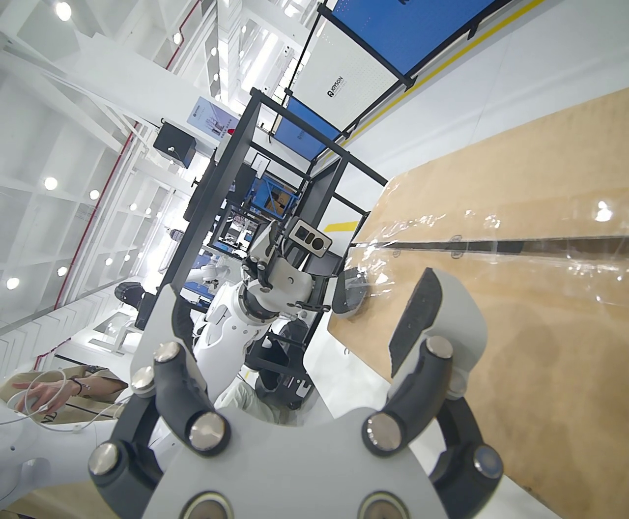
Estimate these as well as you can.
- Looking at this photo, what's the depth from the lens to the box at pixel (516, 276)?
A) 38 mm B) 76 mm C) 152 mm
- C)
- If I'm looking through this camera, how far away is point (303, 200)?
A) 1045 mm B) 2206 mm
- A)
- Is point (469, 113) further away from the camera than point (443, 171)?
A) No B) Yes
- B)
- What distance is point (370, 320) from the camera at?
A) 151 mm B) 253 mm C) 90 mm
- B)
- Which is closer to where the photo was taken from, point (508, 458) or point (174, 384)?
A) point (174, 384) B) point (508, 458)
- A)
